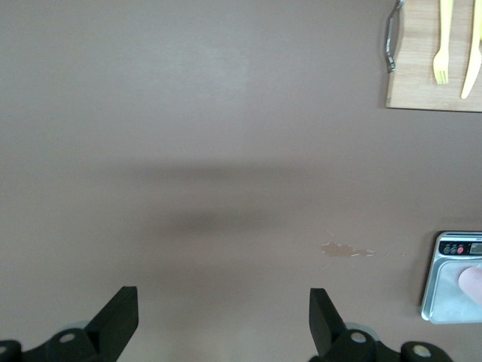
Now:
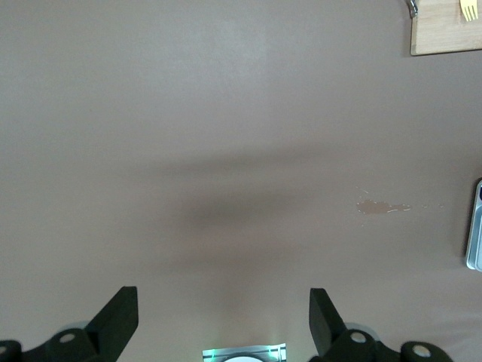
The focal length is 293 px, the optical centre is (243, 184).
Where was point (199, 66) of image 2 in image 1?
[176, 89]
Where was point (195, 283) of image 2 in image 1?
[146, 311]
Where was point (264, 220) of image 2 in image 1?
[226, 253]
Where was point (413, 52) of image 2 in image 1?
[387, 104]
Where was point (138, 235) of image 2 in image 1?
[90, 255]
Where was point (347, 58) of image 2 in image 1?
[325, 101]
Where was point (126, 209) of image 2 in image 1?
[80, 226]
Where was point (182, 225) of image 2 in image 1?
[139, 250]
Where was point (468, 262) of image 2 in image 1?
[423, 313]
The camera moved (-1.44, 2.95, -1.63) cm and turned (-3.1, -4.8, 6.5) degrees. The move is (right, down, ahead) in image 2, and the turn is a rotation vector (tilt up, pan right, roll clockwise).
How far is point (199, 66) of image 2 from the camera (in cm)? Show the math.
Same point in image 1: (176, 89)
Lens distortion: small
With the camera's turn undone = (176, 89) rotated by (3.1, 4.8, -6.5) degrees = (189, 80)
Disparity in y = 80 - 66 = 14 px
Pixels from centre = 80 - 184 = -104 px
Depth = (focal length × move down - pixels from centre × move ahead) / disparity = (293 × 2.95 - (-104) × (-1.63)) / 14 = (864.35 - 169.52) / 14 = 694.83 / 14 = 49.6 cm
